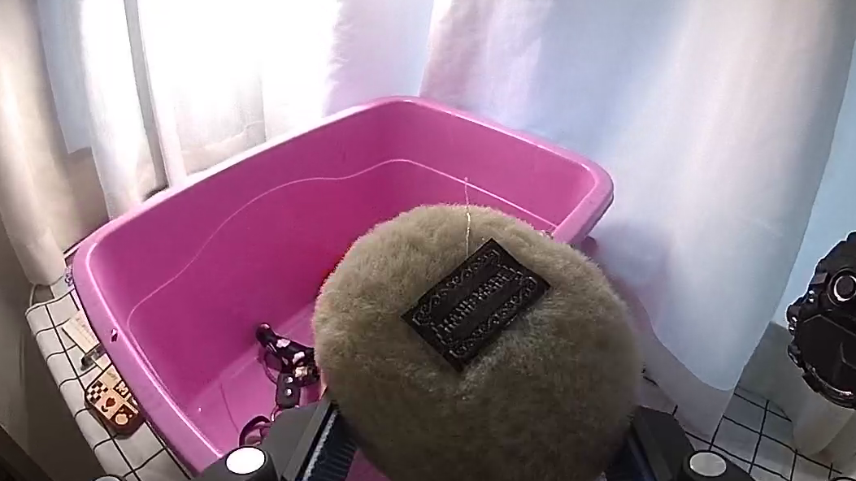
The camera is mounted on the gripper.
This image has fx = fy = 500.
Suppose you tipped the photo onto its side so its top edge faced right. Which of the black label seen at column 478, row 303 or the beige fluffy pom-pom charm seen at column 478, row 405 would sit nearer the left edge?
the beige fluffy pom-pom charm

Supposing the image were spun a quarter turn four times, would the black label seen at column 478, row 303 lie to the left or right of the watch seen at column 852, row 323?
left

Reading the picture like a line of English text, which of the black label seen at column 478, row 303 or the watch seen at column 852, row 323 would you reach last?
the watch

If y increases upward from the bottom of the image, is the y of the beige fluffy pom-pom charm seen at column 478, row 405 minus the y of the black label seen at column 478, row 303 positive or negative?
negative

